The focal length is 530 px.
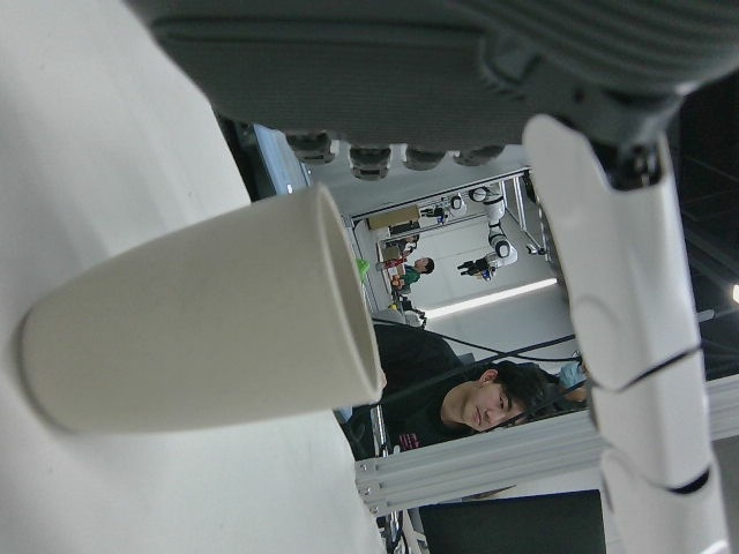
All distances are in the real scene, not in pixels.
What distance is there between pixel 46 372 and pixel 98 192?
4.00 inches

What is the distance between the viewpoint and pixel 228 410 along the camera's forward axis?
16.5cm

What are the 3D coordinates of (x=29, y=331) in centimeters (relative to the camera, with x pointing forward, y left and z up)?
(17.4, 11.2, -1.9)

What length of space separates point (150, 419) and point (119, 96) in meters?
0.194

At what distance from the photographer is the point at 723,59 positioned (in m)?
0.061

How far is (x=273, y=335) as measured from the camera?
0.493 feet

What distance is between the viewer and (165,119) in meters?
0.341

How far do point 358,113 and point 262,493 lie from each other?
0.311 metres

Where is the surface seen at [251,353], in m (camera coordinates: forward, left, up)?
(0.152, 0.034, -0.023)

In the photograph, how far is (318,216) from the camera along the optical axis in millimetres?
158

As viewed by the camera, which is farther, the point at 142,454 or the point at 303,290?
the point at 142,454

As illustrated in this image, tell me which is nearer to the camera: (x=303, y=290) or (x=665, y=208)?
(x=665, y=208)

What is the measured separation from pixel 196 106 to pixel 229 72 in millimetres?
356

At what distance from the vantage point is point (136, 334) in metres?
0.159

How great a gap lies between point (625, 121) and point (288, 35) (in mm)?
47

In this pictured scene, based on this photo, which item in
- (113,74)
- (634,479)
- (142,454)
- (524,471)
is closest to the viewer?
(634,479)

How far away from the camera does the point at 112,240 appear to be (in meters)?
0.243

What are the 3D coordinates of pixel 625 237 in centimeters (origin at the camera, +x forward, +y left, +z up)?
(7.7, -3.7, 0.5)

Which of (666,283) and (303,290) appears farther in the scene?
(303,290)

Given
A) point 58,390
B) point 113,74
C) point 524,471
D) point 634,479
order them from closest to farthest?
point 634,479, point 58,390, point 113,74, point 524,471

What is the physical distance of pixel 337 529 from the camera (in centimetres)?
48.9

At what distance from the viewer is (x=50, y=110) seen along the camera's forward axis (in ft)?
0.728

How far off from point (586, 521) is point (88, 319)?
100.0cm
